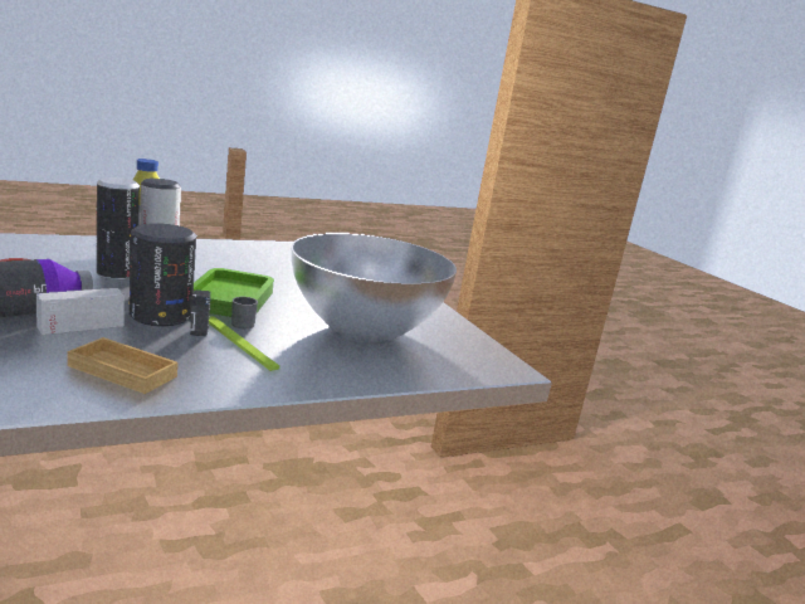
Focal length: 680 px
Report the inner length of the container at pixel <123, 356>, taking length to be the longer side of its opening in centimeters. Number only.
9.1
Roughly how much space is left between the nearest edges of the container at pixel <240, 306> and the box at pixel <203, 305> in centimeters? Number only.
3.2
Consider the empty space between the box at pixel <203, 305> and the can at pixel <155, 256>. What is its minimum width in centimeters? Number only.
1.6
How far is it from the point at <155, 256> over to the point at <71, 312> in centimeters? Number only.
11.0
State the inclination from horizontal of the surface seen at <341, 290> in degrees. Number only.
78
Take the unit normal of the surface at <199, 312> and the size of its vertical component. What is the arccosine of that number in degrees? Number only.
90
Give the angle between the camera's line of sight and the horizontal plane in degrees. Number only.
19
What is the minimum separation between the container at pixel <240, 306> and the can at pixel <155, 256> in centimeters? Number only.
4.8
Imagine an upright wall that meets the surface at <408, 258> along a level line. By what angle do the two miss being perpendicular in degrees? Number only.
77
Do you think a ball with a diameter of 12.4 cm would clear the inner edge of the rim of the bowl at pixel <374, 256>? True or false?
True.
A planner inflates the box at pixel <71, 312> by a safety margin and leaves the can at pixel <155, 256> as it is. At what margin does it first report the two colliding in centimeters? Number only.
1.4
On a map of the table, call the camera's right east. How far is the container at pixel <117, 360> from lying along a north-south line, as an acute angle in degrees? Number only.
72
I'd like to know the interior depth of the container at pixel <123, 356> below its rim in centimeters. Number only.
1.4
